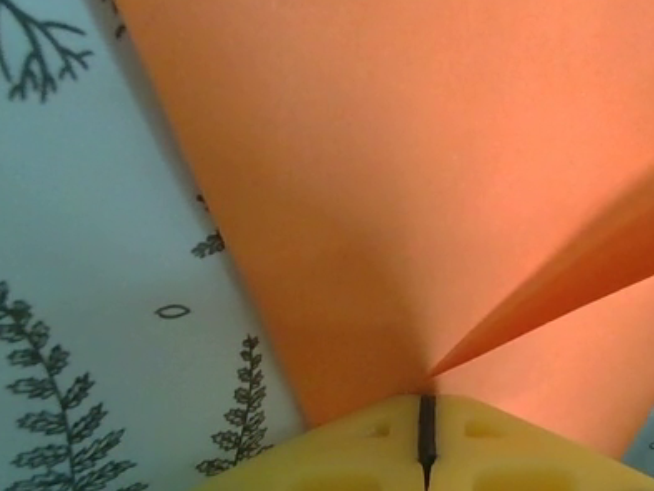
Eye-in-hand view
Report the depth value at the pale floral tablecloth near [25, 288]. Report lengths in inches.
About 2.4 in.
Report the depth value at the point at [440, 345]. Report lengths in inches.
About 3.6 in.
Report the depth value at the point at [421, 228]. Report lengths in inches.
About 3.2 in.
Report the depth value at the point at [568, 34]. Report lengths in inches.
About 3.2 in.
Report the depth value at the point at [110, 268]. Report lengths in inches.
About 2.5 in.
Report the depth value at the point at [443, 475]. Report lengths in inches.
About 2.7 in.
